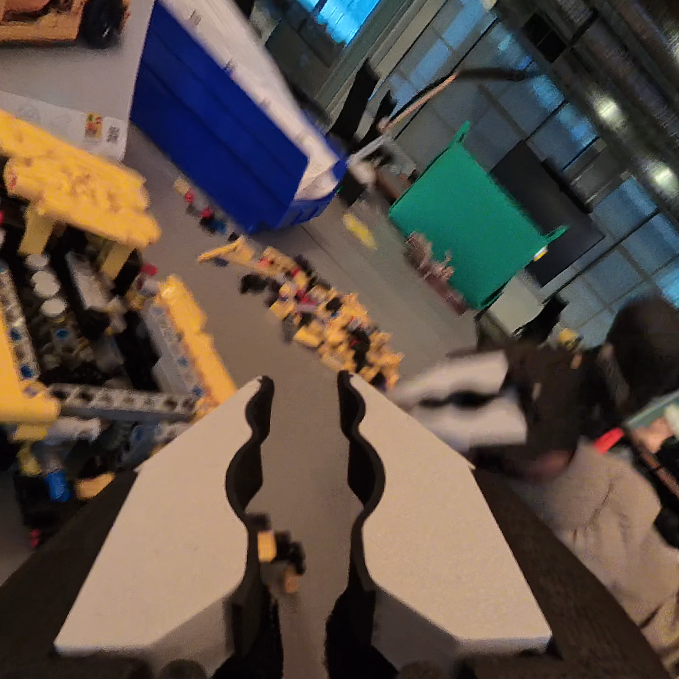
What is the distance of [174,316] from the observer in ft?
0.687

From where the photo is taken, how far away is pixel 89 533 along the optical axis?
2.85 inches

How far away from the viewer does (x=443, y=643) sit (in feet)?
0.192

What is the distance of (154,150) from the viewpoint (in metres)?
0.484

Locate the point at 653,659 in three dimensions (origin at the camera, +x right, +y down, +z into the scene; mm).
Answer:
(42, 43, 58)

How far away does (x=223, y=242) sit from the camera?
448 mm

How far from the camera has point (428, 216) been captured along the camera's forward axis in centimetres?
143.3

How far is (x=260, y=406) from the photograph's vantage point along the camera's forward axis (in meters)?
0.117

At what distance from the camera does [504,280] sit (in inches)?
56.23

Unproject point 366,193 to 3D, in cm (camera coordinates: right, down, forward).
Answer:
(7.3, -40.7, 146.3)

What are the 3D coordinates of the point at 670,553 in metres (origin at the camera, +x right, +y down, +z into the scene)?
(0.281, 0.184, 0.388)

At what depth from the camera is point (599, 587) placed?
2.69 inches
